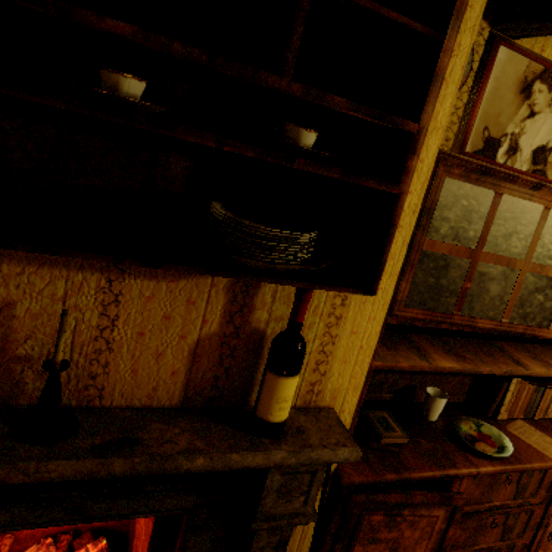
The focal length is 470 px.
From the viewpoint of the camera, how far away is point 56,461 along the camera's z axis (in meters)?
1.23

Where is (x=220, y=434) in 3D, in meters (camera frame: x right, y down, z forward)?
(-0.15, 0.46, 1.44)

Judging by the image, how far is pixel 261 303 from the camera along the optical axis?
1.47m

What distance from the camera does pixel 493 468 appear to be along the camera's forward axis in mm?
2034

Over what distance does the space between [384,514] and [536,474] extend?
2.95ft

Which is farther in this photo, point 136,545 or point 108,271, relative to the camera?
point 136,545

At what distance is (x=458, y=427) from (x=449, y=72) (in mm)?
1664

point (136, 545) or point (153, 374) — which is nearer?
point (153, 374)

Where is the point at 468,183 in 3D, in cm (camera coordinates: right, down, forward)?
(72, -34, 164)

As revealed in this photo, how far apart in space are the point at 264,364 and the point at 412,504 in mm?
923

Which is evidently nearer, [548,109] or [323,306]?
[323,306]

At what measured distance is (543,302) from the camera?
192 centimetres

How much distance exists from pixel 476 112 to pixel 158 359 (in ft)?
5.64

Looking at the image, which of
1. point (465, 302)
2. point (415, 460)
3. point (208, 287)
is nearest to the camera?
point (208, 287)

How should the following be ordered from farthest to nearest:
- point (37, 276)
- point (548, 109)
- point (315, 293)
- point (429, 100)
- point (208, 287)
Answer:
point (548, 109), point (315, 293), point (208, 287), point (37, 276), point (429, 100)

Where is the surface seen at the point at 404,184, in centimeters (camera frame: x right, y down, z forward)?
(32, -23, 112)

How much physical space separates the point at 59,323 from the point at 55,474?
13.9 inches

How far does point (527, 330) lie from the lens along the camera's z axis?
76.6 inches

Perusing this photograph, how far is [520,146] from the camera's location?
2.20 metres

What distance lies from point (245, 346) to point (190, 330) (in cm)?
18

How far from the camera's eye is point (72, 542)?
2123 millimetres

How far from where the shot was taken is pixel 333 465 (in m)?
1.81

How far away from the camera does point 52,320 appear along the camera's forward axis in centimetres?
132
